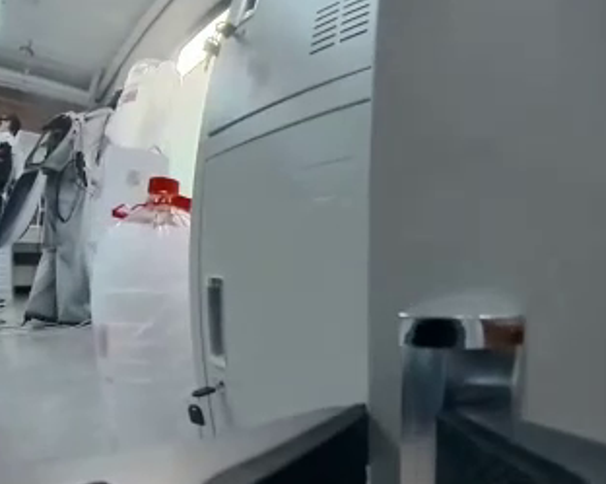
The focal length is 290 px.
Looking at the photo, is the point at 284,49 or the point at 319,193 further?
the point at 284,49

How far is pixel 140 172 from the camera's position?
4.306 ft

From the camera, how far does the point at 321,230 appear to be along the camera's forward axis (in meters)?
0.24

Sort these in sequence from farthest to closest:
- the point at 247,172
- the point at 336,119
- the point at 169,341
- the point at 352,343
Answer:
the point at 169,341
the point at 247,172
the point at 336,119
the point at 352,343

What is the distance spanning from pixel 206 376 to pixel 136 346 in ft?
0.59

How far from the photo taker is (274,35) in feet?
1.05

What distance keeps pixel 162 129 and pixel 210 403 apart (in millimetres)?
1425

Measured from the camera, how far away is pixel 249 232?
31.3cm

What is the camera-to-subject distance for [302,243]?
25.9 cm

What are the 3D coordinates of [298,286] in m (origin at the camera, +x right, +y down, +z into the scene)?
(-0.005, 0.039, 0.260)

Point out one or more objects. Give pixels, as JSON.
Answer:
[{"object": "chrome handle", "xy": [426, 426]}]

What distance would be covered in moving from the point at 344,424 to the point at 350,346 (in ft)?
0.44

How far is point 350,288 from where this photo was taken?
221mm

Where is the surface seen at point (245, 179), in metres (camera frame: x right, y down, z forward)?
(-0.062, -0.065, 0.324)

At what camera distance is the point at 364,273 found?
213 mm

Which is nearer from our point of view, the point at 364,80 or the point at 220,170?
the point at 364,80

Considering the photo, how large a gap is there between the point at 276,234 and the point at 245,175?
0.277 feet

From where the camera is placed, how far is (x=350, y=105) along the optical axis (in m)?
0.23
